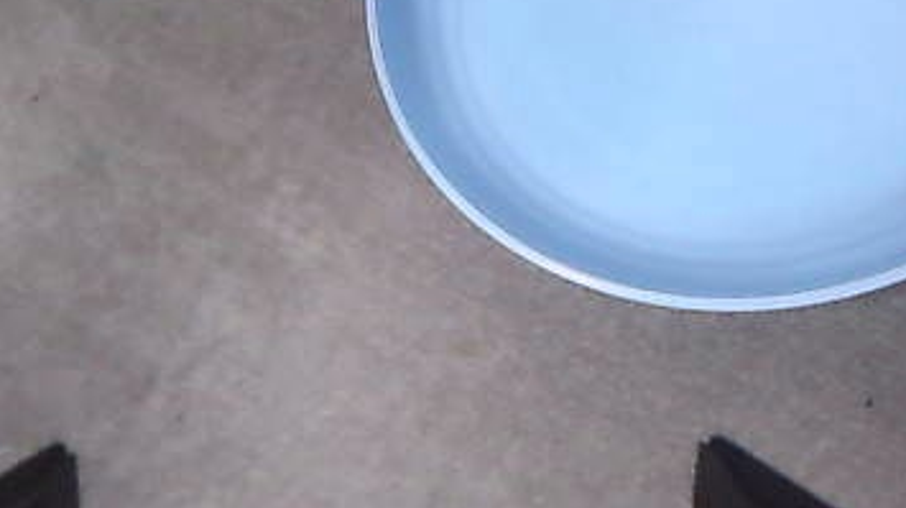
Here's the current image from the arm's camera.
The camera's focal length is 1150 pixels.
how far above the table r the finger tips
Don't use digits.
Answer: Nineteen centimetres
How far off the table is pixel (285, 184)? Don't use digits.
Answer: Zero centimetres
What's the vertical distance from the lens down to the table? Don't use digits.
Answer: Thirty-one centimetres
